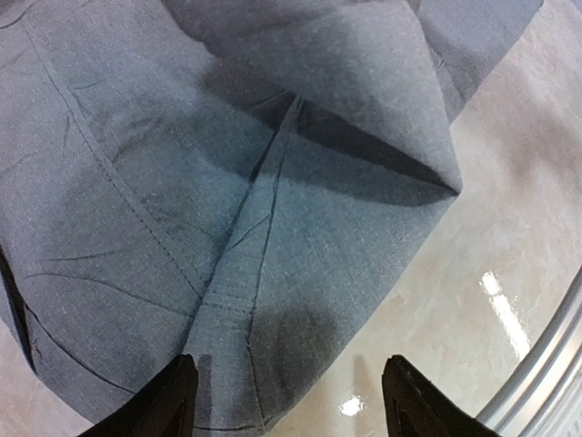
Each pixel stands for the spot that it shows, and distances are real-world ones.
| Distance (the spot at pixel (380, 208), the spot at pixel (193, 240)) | 8.7 centimeters. |
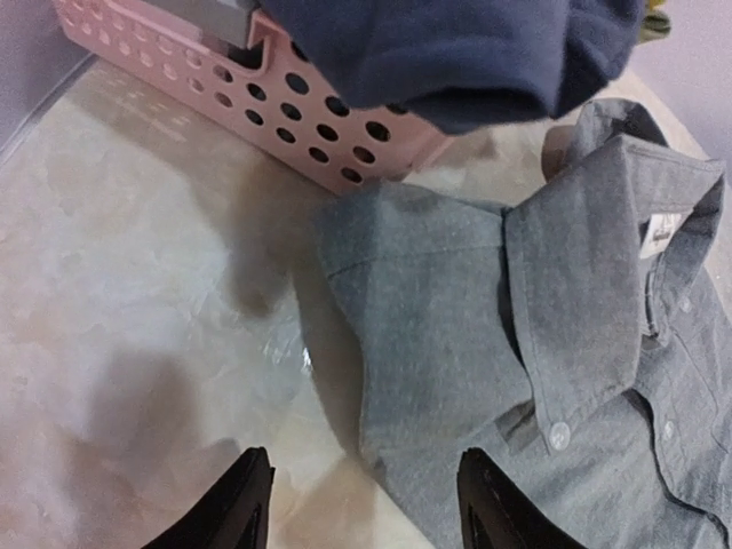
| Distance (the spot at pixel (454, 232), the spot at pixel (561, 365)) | 6.4 centimeters. |
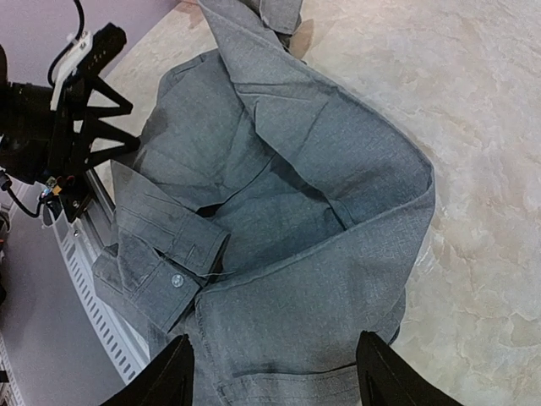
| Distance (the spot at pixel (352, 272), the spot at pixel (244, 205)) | 11.8 centimeters. |
